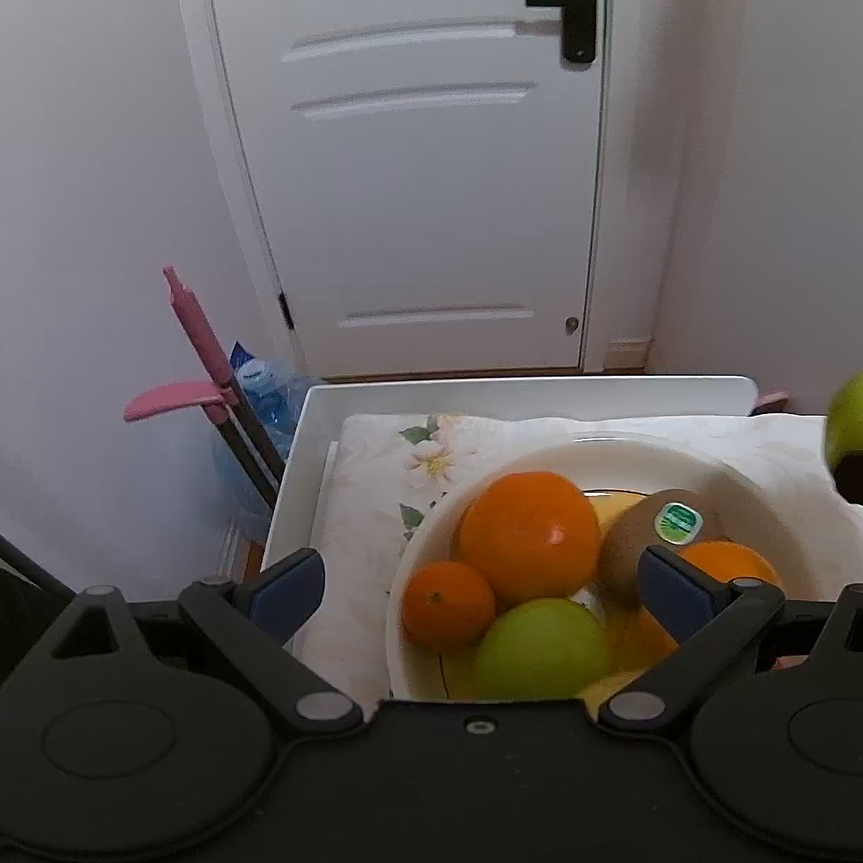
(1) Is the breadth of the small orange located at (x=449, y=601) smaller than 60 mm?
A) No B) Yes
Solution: B
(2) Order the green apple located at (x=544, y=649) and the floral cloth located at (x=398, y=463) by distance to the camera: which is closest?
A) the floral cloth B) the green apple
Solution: B
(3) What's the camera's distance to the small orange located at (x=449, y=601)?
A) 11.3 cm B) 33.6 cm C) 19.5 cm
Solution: C
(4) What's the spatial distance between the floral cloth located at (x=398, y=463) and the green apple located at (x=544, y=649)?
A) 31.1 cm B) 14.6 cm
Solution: B
